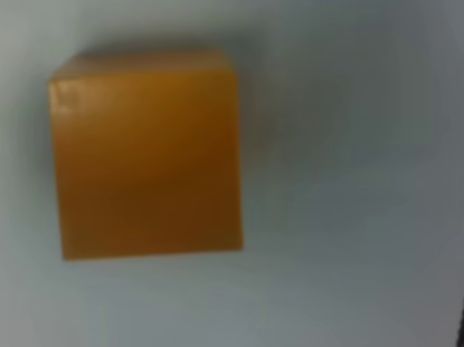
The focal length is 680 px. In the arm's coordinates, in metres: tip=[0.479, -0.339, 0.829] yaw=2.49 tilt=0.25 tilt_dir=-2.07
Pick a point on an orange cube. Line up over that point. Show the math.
Orange cube: at (147, 154)
Going straight down, the gripper lands at: (166, 250)
Error right in the picture ≈ -0.005 m
Error up in the picture ≈ 0.021 m
Picture right, in the arm's axes = (cos(yaw), sin(yaw)) = (cos(2.49), sin(2.49)) = (-0.795, 0.606)
Picture up, in the arm's axes = (-sin(yaw), cos(yaw)) = (-0.606, -0.795)
Move = error right × picture right + error up × picture up = -0.005 × (-0.795, 0.606) + 0.021 × (-0.606, -0.795) = (-0.009, -0.020) m
New position = tip + move = (0.479, -0.339) + (-0.009, -0.020) = (0.470, -0.359) m
Length of the move = √((-0.009)² + (-0.020)²) = 0.022 m
Already lined up (within 0.02 m)? 0.022 ≥ 0.02, so no
